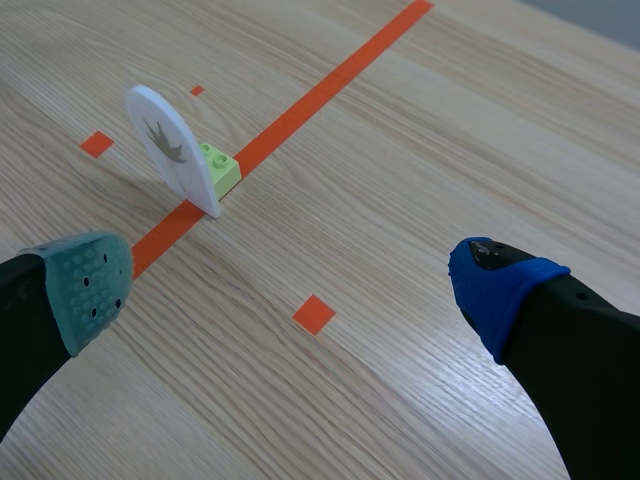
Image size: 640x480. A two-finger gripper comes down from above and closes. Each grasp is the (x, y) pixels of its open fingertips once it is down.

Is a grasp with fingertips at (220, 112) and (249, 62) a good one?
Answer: No

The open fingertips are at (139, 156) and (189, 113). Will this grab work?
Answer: Yes

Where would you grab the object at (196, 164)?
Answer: [[147, 166], [188, 108]]

